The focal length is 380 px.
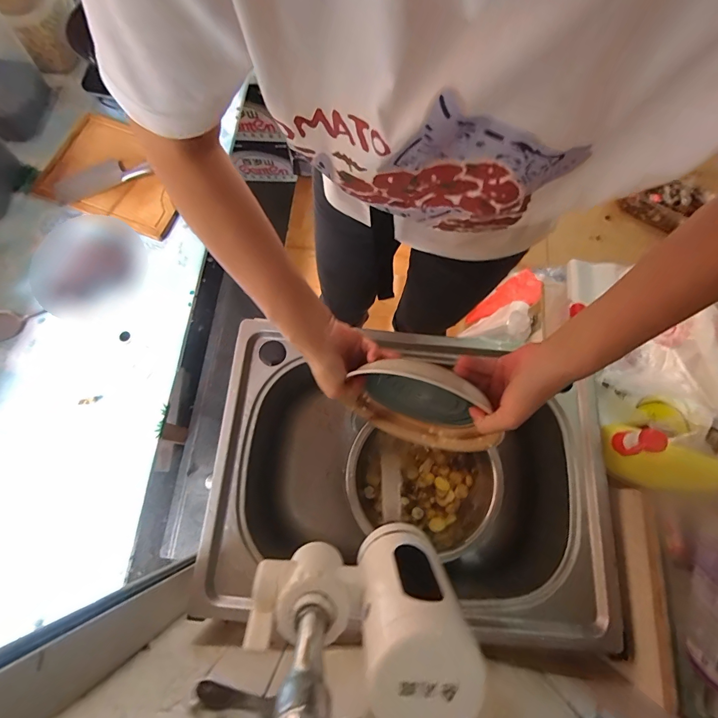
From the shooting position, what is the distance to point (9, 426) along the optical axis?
88.4cm

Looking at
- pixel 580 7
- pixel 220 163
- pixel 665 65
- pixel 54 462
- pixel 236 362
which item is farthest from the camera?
pixel 54 462

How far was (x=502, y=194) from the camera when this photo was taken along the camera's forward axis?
0.990 feet

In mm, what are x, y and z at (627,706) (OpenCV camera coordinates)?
(305, 395, 437)

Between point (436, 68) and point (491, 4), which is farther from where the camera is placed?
point (436, 68)

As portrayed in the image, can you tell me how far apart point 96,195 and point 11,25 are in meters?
0.458

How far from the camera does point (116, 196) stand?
1.041 m

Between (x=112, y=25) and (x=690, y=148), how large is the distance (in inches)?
13.65

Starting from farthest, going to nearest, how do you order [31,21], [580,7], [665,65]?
[31,21], [665,65], [580,7]

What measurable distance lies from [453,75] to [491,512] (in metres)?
0.546

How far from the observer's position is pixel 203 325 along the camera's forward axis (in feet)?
5.574

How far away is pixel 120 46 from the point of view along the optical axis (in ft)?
0.785

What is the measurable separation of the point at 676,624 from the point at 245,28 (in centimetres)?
64.2

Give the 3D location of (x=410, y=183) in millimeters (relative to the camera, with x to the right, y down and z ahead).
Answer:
(42, -140, 309)

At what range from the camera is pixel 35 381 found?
91.0cm

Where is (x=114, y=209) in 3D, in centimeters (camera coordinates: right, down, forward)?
(-65.0, -39.7, 102.4)

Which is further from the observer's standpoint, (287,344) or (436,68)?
(287,344)

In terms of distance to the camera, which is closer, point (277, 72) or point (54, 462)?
point (277, 72)

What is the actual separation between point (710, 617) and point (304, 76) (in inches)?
23.10

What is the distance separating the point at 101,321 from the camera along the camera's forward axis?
95.0 centimetres

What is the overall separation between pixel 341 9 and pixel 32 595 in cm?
108.5

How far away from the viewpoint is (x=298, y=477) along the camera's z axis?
2.112 ft

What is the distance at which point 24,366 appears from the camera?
0.916 metres
